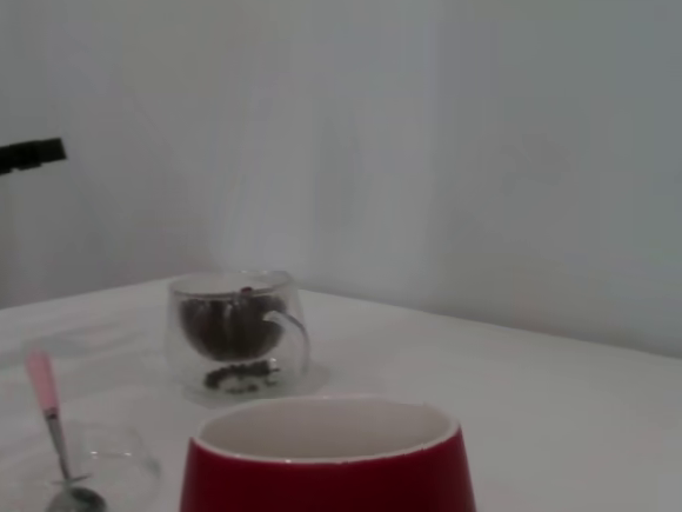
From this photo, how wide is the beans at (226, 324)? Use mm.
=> 56mm
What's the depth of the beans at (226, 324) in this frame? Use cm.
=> 47cm
